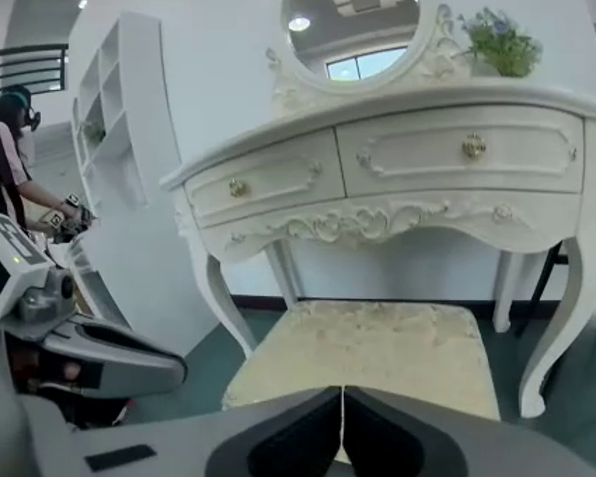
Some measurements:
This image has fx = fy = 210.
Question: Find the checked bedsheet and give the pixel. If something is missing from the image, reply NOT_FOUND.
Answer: NOT_FOUND

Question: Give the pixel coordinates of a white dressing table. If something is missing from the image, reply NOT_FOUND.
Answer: [450, 155]

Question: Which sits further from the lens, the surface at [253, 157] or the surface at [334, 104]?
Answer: The surface at [253, 157].

